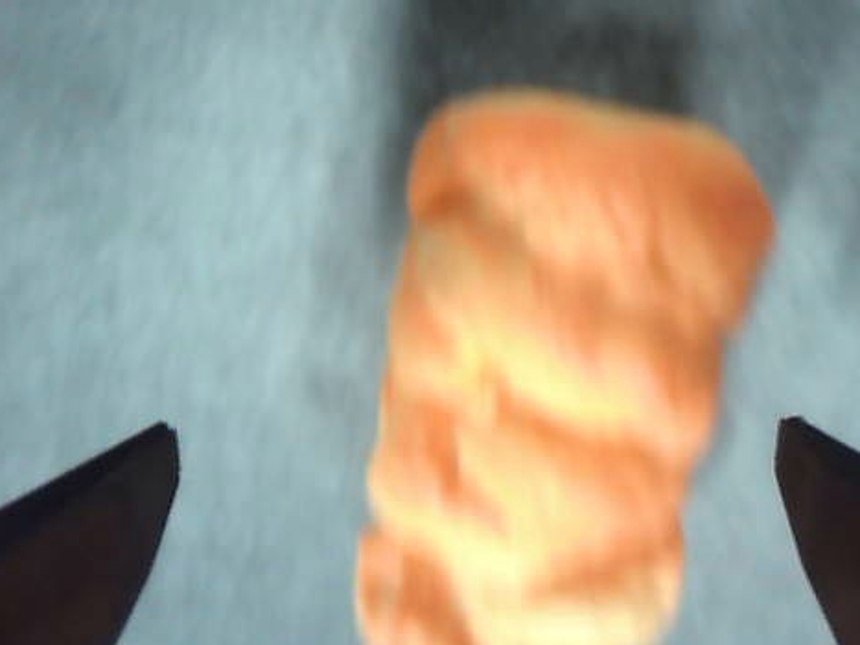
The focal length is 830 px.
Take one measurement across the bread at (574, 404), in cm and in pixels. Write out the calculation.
True size ≈ 5.4 cm
Edges: (384, 378), (712, 424)
Apparent size = √((712 - 384)² + (424 - 378)²) = 331 px
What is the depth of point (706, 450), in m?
0.171
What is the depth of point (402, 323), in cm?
13.6
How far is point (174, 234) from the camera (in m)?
0.174
